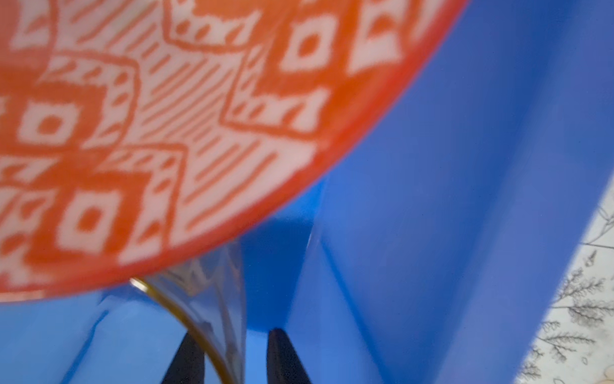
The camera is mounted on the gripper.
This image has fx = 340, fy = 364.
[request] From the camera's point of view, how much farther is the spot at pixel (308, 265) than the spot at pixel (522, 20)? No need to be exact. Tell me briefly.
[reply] By about 4 in.
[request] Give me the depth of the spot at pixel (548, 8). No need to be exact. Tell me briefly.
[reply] 3 in from the camera.
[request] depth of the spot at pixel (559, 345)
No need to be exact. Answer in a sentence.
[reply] The spot at pixel (559, 345) sits about 9 in away.
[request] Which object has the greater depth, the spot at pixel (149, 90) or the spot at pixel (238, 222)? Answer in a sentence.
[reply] The spot at pixel (149, 90) is further.
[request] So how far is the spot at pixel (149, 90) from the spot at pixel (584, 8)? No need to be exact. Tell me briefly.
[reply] 3 in
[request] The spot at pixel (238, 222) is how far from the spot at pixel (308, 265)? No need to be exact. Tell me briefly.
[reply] 5 in or so.
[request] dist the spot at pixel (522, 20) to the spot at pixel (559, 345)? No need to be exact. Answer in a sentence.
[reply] That's roughly 8 in.
